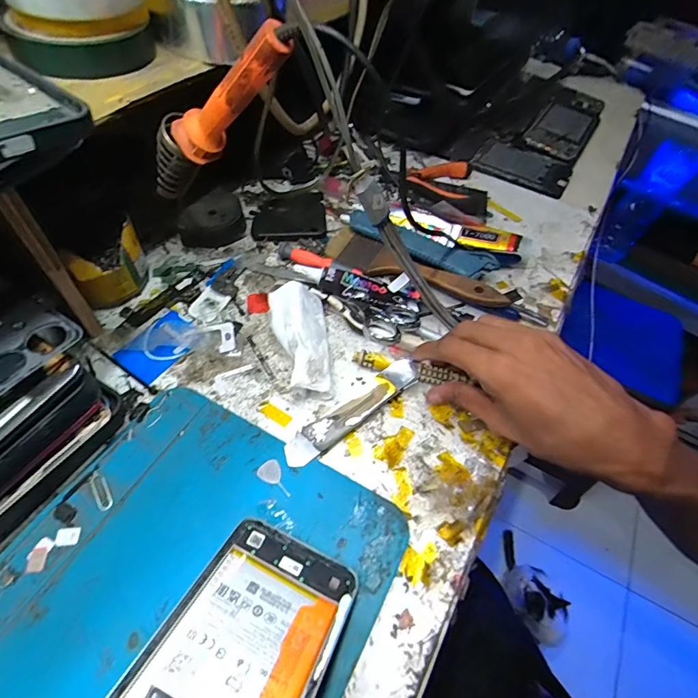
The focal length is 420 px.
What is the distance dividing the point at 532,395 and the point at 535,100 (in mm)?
617

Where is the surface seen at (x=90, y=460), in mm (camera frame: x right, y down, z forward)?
(-169, 73, 274)

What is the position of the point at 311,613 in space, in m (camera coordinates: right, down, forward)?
(-0.019, 0.136, 0.215)

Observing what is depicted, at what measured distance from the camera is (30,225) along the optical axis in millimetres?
251

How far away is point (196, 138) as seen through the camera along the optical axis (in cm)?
28.9

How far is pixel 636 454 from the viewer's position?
229 millimetres

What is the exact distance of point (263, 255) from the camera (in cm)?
40.2

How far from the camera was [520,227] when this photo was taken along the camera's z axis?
0.460 m

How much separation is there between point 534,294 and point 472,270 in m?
0.068

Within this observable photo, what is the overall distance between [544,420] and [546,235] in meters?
0.286

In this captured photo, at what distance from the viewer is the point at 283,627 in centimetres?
20.7

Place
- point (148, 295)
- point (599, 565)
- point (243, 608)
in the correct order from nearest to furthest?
point (243, 608) < point (148, 295) < point (599, 565)

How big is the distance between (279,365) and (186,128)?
17.8 cm

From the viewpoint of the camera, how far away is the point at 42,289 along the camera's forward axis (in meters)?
0.281

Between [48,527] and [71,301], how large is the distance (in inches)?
5.89

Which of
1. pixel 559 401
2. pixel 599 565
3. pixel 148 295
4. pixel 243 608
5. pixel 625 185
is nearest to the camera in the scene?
pixel 243 608

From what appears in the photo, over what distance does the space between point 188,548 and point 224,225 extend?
0.902 ft

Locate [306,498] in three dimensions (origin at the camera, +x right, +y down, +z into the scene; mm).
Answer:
(-27, 95, 267)

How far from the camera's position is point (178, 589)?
0.235m

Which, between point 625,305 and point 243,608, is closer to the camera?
point 243,608

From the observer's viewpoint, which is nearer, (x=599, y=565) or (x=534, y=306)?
(x=534, y=306)

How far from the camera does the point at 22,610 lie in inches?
8.79

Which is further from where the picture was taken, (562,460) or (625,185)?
(625,185)
